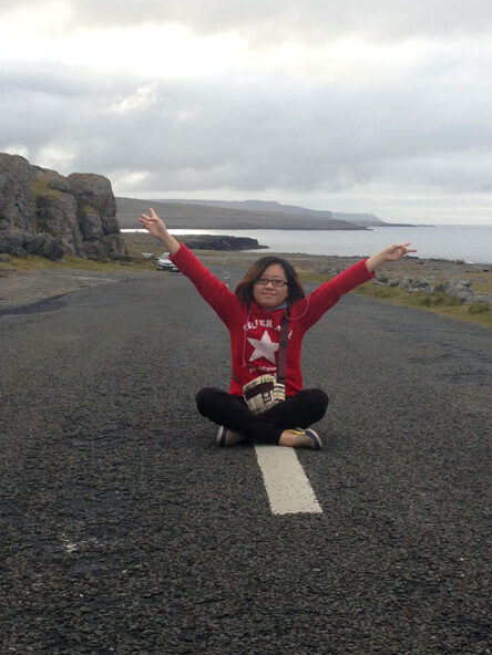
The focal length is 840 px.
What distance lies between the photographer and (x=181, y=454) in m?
5.77

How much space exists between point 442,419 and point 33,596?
15.6 feet

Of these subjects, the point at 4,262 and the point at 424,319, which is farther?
the point at 4,262

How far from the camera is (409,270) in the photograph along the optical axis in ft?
238

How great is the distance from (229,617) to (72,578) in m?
0.80

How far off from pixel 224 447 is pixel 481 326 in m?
14.2

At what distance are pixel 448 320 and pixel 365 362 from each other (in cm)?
995

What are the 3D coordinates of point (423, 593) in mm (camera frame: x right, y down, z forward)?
(736, 1103, 3407)

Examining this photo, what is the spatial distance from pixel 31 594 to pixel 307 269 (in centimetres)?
6557

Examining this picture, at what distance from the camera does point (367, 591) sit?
11.2 feet

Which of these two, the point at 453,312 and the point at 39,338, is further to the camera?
the point at 453,312

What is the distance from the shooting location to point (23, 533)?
4.08 m

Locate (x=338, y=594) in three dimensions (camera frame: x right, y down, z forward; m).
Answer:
(0.38, 1.09, 3.37)

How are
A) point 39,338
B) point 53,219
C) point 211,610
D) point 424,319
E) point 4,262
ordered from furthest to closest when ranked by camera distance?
1. point 53,219
2. point 4,262
3. point 424,319
4. point 39,338
5. point 211,610

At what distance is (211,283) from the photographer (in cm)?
627

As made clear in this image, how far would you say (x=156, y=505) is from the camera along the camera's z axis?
459 cm

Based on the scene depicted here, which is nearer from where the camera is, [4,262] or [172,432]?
[172,432]

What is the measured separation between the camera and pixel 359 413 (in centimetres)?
753

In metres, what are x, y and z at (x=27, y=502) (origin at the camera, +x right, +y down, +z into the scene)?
(-1.21, 0.97, 4.58)

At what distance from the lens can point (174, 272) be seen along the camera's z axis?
56067 millimetres

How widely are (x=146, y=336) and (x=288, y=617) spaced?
1054 centimetres

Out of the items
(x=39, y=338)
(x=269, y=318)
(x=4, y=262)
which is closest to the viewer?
(x=269, y=318)

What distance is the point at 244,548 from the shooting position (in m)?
3.91
